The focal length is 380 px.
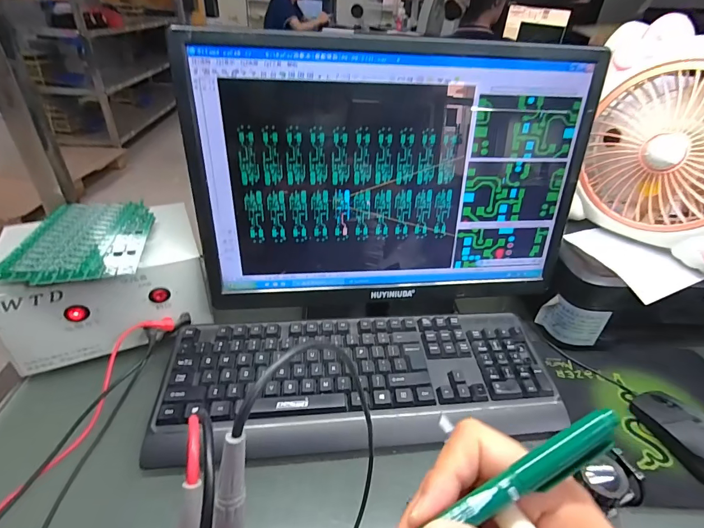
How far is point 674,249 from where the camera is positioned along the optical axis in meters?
0.47

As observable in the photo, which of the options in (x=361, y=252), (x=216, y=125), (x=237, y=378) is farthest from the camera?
(x=361, y=252)

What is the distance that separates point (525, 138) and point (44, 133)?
1.909ft

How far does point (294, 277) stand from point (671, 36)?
52.7 cm

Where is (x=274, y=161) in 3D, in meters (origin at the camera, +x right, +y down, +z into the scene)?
(-0.081, -0.108, 0.401)

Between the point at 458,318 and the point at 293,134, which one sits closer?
the point at 293,134

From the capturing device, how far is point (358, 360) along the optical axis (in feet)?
1.44

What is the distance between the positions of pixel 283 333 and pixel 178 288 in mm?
136

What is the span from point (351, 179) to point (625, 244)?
42.4 cm

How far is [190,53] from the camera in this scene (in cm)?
34.9

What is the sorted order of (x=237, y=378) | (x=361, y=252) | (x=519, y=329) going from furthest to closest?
1. (x=361, y=252)
2. (x=519, y=329)
3. (x=237, y=378)

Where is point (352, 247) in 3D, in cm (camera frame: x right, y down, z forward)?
(0.3, -3.3, 75.1)

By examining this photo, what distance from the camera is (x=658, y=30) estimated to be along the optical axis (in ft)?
1.38

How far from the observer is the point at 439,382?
0.43 m

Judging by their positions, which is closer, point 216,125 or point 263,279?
point 216,125

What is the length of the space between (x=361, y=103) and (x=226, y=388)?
0.74 m

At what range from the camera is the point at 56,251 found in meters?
0.41

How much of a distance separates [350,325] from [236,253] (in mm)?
163

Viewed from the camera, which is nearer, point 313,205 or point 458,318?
point 313,205

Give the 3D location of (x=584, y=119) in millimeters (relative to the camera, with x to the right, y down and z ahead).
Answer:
(263, -164, 415)

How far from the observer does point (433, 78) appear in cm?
37.9

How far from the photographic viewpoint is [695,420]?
38.5cm

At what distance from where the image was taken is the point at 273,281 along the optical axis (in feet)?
1.52
